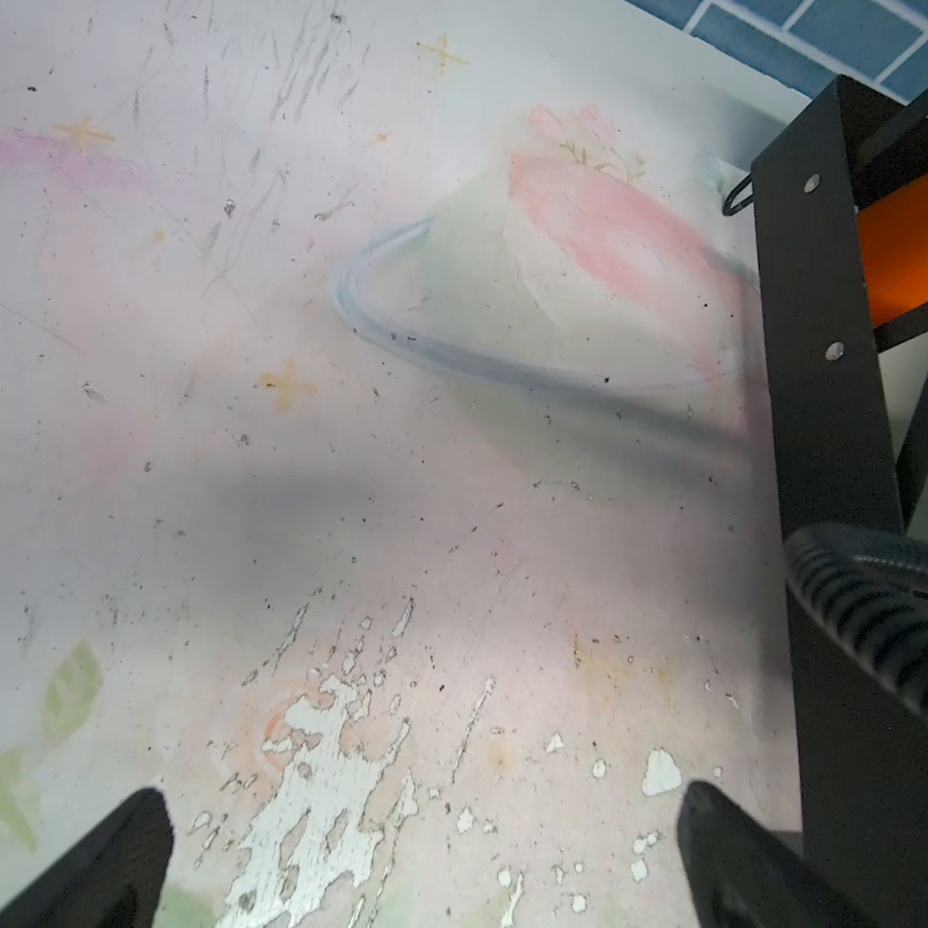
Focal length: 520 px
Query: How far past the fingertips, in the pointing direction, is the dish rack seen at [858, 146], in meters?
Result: 0.245 meters
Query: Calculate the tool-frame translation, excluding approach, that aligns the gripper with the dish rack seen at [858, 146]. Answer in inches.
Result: right: 8.6 inches, up: 4.6 inches
